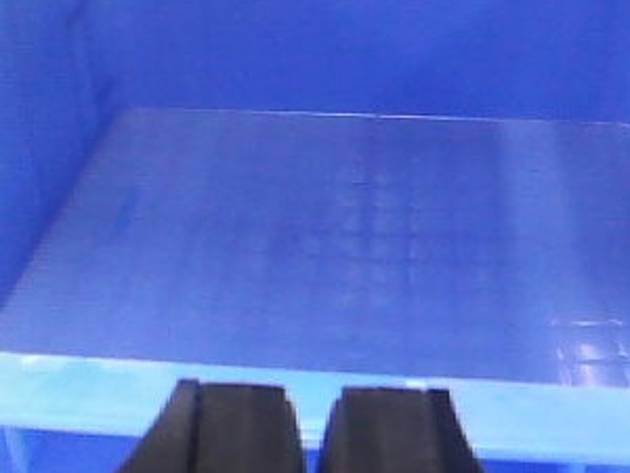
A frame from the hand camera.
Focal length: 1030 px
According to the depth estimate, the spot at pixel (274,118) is 58.1 cm from the camera.
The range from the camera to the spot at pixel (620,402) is 16.0 cm.
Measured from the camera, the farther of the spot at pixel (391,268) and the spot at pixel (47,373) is the spot at pixel (391,268).
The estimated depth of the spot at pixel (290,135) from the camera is 56.2 cm.
